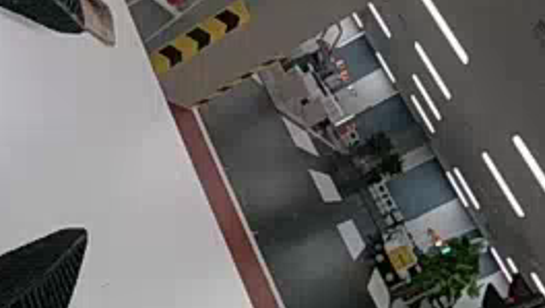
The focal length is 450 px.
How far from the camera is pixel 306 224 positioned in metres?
5.032

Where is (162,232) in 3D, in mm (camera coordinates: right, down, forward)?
(-124, 87, 501)

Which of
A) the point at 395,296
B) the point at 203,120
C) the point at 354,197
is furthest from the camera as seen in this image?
the point at 354,197

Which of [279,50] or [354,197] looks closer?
[279,50]

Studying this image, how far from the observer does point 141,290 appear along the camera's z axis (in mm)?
420

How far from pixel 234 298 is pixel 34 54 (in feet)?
1.215

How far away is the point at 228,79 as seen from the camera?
3.058 metres

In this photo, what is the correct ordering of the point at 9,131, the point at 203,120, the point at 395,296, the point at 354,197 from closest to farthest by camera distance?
the point at 9,131, the point at 203,120, the point at 395,296, the point at 354,197

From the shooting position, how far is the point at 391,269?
8590mm

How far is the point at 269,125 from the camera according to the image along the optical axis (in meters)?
5.955

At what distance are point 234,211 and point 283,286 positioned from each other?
0.698 metres

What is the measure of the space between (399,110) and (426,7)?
6834mm

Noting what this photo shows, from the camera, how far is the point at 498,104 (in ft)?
19.514

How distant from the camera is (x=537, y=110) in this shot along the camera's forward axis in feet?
15.770

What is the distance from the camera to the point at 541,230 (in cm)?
725.5

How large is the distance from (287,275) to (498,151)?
5.110m

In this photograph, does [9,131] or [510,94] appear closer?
[9,131]

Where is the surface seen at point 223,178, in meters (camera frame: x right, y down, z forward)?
(-0.363, 0.180, 3.330)

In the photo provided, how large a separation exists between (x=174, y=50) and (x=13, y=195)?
2.240m

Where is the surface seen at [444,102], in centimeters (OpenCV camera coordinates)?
(336.6, -102.0, 884.5)

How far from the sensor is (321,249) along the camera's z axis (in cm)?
508.8

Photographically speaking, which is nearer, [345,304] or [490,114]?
[345,304]

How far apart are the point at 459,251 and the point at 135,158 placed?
9315 millimetres
